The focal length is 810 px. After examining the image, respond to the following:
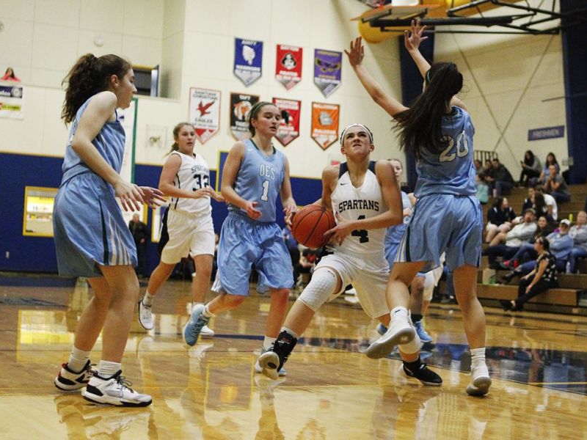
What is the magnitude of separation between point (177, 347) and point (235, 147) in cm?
161

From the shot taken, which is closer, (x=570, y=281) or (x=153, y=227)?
(x=570, y=281)

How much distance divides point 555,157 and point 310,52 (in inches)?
278

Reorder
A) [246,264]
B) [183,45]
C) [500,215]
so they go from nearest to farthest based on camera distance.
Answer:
[246,264] < [500,215] < [183,45]

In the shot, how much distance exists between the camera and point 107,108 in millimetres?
3840

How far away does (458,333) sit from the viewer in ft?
28.5

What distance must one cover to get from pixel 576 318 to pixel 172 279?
33.3 feet

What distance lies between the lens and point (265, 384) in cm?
452

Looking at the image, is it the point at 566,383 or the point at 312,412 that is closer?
the point at 312,412

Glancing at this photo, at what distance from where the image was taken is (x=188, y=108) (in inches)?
813

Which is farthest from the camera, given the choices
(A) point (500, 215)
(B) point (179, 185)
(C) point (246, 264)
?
(A) point (500, 215)

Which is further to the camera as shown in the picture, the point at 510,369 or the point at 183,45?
the point at 183,45

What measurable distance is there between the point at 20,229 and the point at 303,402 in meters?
17.1

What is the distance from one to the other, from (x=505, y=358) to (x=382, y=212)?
2.13 meters

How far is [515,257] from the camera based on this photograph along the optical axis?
15.1m

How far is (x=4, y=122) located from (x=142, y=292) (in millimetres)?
8232

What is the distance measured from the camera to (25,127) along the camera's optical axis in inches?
765

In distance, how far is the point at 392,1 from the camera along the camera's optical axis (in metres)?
18.5

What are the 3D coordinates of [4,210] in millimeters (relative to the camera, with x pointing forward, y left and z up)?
(19625, 6990, 222)

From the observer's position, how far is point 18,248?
19.7m

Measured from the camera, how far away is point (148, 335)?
6.80 m

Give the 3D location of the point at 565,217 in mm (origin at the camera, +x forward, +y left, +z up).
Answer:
(17297, -5801, 55)

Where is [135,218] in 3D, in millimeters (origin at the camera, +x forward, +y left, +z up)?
(19703, 3844, 27)
